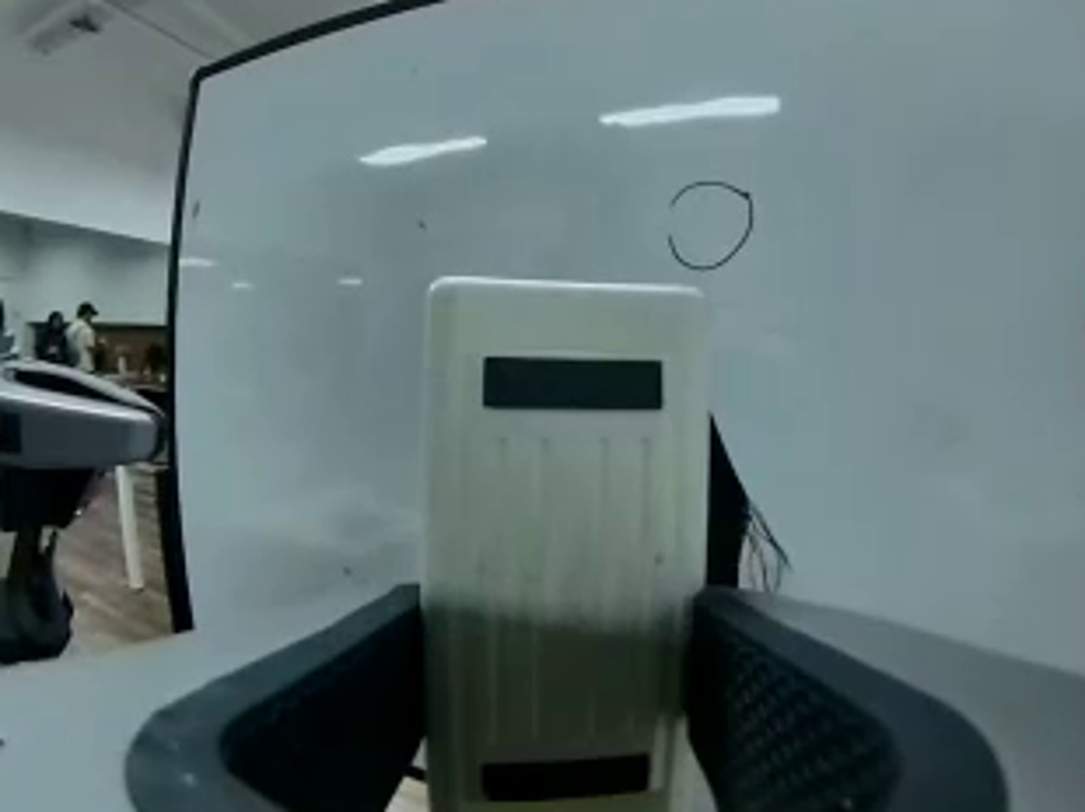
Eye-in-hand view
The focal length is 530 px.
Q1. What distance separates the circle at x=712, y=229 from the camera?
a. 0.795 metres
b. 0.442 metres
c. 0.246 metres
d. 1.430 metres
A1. b. 0.442 metres

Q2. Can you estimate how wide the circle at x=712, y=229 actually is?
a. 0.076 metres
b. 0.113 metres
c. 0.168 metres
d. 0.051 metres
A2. a. 0.076 metres

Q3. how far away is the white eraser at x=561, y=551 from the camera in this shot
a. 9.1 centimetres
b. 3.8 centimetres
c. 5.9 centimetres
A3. a. 9.1 centimetres

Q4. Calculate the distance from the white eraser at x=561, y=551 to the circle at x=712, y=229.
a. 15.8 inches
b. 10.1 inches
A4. a. 15.8 inches

